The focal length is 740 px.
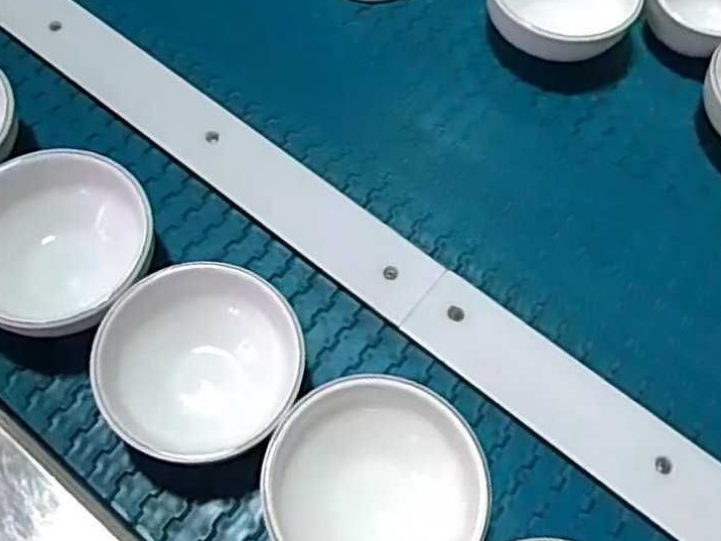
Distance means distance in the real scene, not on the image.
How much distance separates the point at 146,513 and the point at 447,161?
31.4 cm

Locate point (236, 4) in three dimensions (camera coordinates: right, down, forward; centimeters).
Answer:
(-10.4, -22.2, 61.0)

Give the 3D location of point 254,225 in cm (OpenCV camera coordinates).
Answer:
(-7.3, -3.1, 50.5)

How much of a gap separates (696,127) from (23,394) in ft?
1.664

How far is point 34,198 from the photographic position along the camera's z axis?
450mm

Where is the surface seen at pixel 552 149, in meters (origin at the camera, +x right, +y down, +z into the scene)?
(0.142, -0.090, 0.553)

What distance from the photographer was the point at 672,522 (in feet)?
1.422

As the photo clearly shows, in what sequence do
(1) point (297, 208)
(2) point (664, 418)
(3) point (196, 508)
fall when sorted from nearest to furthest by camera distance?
(3) point (196, 508), (2) point (664, 418), (1) point (297, 208)

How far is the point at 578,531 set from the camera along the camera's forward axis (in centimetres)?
42.8

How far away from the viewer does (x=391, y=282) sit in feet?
1.614

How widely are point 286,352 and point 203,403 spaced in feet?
0.192

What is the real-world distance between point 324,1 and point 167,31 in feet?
0.434

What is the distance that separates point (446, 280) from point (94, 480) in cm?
25.1

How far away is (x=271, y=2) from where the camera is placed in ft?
2.016

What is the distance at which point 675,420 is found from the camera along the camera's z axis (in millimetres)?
462

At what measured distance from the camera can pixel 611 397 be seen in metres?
0.463

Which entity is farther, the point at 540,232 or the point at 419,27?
the point at 419,27

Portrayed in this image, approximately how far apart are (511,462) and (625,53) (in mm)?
346

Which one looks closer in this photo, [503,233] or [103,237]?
[103,237]

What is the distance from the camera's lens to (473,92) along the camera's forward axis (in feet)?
1.869

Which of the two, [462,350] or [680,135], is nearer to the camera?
[462,350]

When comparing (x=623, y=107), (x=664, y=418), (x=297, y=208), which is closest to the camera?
(x=664, y=418)

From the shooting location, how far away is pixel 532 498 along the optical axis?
1.425ft
